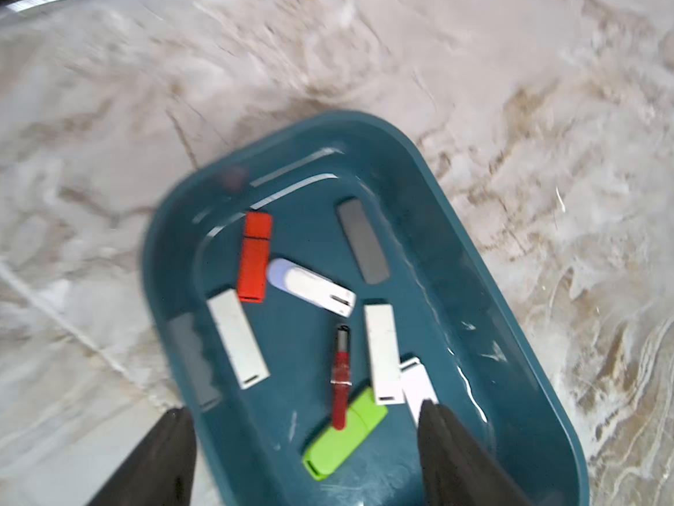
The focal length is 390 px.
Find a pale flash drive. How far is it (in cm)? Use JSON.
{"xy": [288, 276], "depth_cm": 25.1}
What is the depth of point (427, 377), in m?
0.251
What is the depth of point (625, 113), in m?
0.308
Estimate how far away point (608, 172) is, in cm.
29.5
